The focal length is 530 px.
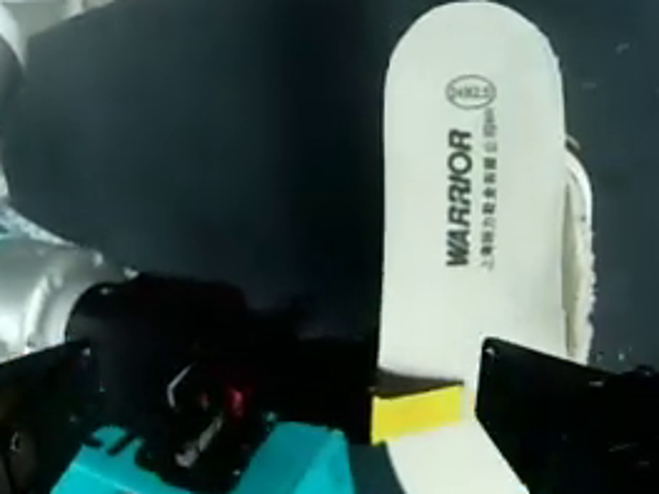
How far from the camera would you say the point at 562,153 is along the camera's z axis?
0.170 m

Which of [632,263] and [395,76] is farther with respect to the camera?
[632,263]

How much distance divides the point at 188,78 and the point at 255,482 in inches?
13.42

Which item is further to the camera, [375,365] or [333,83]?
[333,83]

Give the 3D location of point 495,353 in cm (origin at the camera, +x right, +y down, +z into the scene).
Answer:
(3.5, 2.3, 10.5)

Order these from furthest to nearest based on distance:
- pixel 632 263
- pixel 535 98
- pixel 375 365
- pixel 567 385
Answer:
pixel 632 263
pixel 375 365
pixel 535 98
pixel 567 385

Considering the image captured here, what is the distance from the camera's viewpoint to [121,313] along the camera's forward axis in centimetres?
23.5

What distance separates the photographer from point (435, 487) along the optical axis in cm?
23.5

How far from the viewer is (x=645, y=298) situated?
328mm

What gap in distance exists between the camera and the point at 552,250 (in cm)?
18.2

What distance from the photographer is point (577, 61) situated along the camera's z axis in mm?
289

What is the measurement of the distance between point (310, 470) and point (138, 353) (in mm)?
254

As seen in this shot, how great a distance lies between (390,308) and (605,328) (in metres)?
0.227

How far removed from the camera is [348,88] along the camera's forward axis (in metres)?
0.357

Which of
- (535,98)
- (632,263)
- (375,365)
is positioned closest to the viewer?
(535,98)

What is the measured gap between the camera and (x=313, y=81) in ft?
1.199

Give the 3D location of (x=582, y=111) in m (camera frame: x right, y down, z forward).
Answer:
(0.163, -0.080, 0.300)

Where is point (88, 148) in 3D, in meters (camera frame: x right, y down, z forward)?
(-0.240, -0.094, 0.482)

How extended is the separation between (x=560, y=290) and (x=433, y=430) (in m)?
0.085

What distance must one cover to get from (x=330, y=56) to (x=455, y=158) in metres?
0.202

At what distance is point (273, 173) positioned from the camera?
40.7 cm

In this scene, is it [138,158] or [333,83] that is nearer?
[333,83]

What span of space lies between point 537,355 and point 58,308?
23.2 cm
